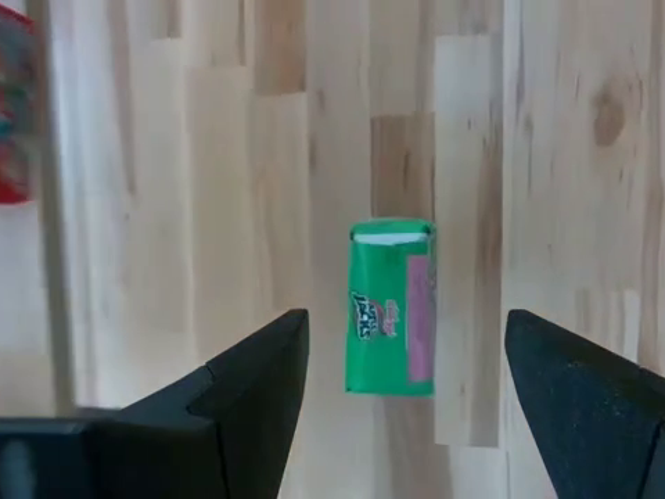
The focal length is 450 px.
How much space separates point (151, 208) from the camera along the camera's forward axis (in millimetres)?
349

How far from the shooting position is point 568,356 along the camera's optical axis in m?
0.075

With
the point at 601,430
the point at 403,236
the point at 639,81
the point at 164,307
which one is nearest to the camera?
the point at 601,430

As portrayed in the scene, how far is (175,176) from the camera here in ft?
1.122

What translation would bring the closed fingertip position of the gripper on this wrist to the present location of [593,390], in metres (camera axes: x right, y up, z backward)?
(0.021, -0.002, 0.041)

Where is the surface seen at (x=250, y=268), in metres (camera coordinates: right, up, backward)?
(-0.059, -0.014, -0.335)

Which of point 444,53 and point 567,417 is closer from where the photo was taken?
point 567,417

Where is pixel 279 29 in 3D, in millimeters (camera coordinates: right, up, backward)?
(-36, 152, -314)

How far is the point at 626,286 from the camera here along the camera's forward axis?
0.899 ft

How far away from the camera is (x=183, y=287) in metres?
0.349

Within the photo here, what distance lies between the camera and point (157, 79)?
338 millimetres

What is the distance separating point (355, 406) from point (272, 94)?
0.230m

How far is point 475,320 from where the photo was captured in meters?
0.299

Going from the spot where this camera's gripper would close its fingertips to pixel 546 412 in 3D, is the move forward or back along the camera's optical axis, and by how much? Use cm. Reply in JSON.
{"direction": "back", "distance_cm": 2.4}

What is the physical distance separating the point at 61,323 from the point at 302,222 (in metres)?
0.160

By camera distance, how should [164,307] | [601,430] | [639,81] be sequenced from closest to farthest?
[601,430] < [639,81] < [164,307]

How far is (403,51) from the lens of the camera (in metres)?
0.295

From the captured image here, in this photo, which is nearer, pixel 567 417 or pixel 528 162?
pixel 567 417

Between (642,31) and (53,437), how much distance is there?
1.125ft

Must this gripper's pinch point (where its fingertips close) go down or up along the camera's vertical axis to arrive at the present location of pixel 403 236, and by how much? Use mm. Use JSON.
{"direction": "up", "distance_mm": 25}

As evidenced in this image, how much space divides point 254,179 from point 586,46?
23.7cm

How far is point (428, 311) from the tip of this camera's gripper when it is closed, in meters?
0.082

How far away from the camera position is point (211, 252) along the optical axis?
34.1 cm

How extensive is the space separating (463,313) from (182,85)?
0.847 ft

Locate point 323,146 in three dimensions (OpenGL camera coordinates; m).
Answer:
(-0.005, 0.072, -0.314)

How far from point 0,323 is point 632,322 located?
346 mm

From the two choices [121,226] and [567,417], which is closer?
[567,417]
